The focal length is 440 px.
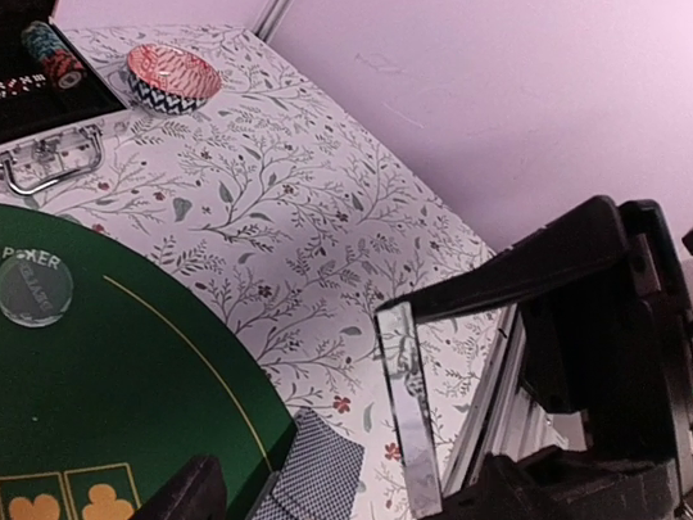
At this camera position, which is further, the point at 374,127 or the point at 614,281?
the point at 374,127

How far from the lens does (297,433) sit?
1.006 ft

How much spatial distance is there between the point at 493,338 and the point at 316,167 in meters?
0.33

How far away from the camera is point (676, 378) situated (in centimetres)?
10.4

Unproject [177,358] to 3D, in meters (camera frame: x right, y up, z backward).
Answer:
(-0.124, -0.073, -0.301)

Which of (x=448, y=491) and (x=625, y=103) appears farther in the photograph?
(x=625, y=103)

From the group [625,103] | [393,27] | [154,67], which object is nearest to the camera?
[154,67]

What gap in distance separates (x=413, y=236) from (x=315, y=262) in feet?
0.66

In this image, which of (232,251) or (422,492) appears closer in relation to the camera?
(422,492)

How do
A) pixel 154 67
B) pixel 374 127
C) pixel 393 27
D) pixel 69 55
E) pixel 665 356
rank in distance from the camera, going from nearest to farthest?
pixel 665 356 → pixel 69 55 → pixel 154 67 → pixel 393 27 → pixel 374 127

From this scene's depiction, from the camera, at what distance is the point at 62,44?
374mm

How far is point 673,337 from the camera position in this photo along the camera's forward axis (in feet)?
0.35

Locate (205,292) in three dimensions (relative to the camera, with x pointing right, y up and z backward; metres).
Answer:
(-0.119, -0.027, -0.357)

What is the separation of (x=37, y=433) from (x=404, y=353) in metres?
0.24

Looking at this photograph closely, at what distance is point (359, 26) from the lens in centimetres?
74.6

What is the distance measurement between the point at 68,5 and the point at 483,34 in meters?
0.64

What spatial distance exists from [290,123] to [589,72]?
1.623ft

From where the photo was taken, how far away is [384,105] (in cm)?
79.3

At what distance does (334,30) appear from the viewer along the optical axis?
0.77 metres

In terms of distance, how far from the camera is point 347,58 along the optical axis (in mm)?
785

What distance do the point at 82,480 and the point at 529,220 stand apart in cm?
76.4

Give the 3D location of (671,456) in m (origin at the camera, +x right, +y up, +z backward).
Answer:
(0.099, -0.060, -0.098)

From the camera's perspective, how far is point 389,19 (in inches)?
28.25
